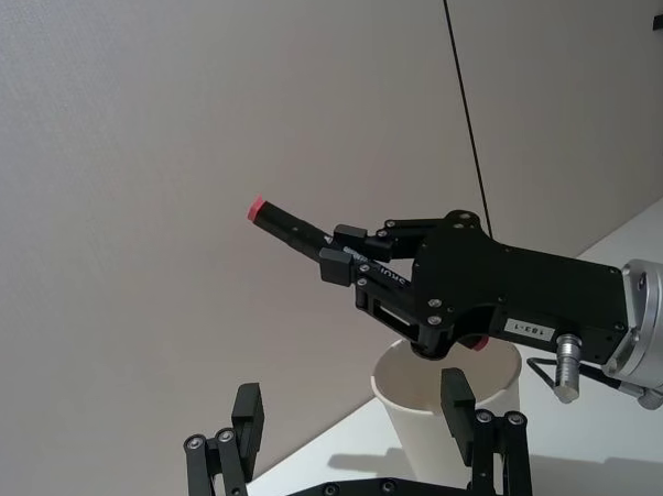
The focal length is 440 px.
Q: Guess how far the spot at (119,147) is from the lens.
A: Maybe 29.4 cm.
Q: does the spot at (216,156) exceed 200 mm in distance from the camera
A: yep
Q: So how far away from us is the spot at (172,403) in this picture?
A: Around 33.1 cm.
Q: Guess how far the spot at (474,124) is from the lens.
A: Depth: 45.8 cm.
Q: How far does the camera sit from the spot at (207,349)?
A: The spot at (207,349) sits about 34.1 cm away.
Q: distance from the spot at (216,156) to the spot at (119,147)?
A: Roughly 6.7 cm.
